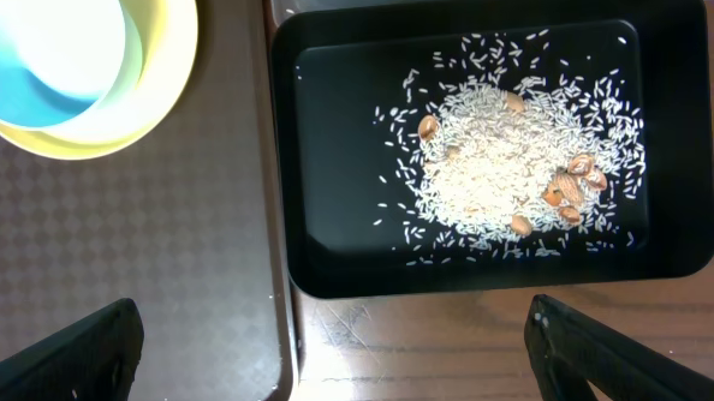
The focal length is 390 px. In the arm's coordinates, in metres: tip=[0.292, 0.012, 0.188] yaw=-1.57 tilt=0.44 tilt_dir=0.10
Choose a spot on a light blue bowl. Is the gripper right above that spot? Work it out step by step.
Light blue bowl: pixel (34, 64)
Going straight down, the gripper lands at: (339, 238)
Offset right in the image ≈ -0.234 m
Offset up in the image ≈ 0.131 m
Image right, in the arm's axes = (cos(yaw), sin(yaw)) = (cos(-1.57), sin(-1.57)) = (0.001, -1.000)
Image up, in the arm's axes = (-sin(yaw), cos(yaw)) = (1.000, 0.001)
Move = offset right · image right + offset up · image up = -0.234 · (0.001, -1.000) + 0.131 · (1.000, 0.001) = (0.131, 0.234) m
Goal = tip + move = (0.292, 0.012) + (0.131, 0.234) = (0.423, 0.246) m
Length of the move = √(0.131² + 0.234²) = 0.268 m
Lined up (within 0.02 m)? 0.268 ≥ 0.02, so no
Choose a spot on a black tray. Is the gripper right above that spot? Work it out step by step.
Black tray: pixel (346, 52)
Going straight down, the gripper lands at: (339, 238)
Offset right in the image ≈ 0.005 m
Offset up in the image ≈ 0.138 m
Image right, in the arm's axes = (cos(yaw), sin(yaw)) = (cos(-1.57), sin(-1.57)) = (0.001, -1.000)
Image up, in the arm's axes = (-sin(yaw), cos(yaw)) = (1.000, 0.001)
Move = offset right · image right + offset up · image up = 0.005 · (0.001, -1.000) + 0.138 · (1.000, 0.001) = (0.138, -0.005) m
Goal = tip + move = (0.292, 0.012) + (0.138, -0.005) = (0.430, 0.007) m
Length of the move = √(0.138² + (-0.005)²) = 0.138 m
Lined up (within 0.02 m)? 0.138 ≥ 0.02, so no
